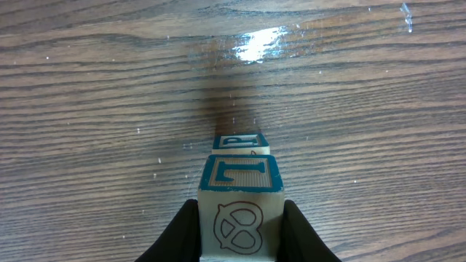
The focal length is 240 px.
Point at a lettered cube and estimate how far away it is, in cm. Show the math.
Pixel: (240, 191)
Endpoints: (199, 208), (282, 208)
Size in pixels = 282 − 199 = 83 px
Real size ≈ 2.9 cm
Depth = focal length × real size / size in pixels = 240 × 2.9 / 83 = 8.4 cm
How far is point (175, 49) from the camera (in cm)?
13.7
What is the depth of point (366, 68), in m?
0.142
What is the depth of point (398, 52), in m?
0.141
